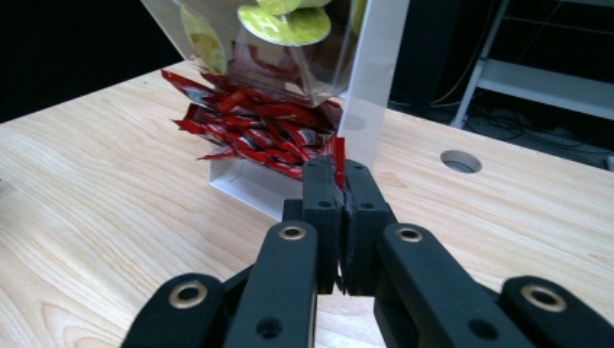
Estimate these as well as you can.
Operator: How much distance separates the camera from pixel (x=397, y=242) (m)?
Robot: approx. 0.070m
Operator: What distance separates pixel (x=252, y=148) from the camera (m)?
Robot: approx. 0.240m
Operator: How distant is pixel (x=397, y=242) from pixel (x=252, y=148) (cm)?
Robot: approx. 18.4cm
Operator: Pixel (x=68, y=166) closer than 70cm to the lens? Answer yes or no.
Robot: yes
